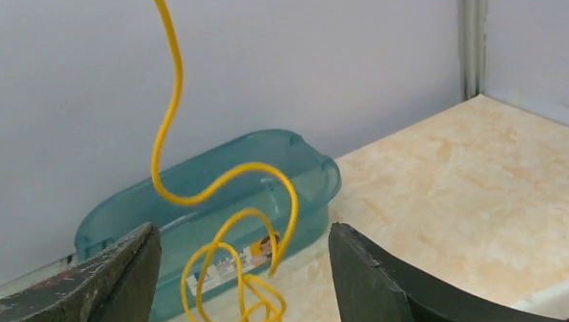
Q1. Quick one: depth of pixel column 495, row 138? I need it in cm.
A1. About 67.2 cm from the camera.

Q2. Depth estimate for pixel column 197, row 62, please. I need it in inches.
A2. Close to 24.5 in.

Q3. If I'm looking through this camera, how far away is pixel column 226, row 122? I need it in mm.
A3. Roughly 681 mm from the viewpoint.

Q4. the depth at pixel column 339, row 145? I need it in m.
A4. It's 0.784 m away.

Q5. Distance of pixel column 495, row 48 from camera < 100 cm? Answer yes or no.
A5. yes

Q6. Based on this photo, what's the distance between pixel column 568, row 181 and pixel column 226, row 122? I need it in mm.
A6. That's roughly 488 mm.

